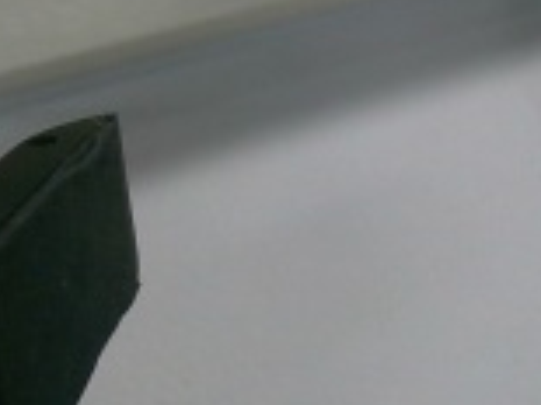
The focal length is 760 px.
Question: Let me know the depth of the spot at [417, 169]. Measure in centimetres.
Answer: 26.1 cm

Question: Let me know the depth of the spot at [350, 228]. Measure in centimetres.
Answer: 24.6 cm

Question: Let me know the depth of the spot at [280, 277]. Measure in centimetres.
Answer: 23.5 cm

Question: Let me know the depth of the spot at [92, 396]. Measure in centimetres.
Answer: 21.3 cm

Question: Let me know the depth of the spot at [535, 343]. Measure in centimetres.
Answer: 23.2 cm

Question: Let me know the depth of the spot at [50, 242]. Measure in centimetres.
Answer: 8.6 cm

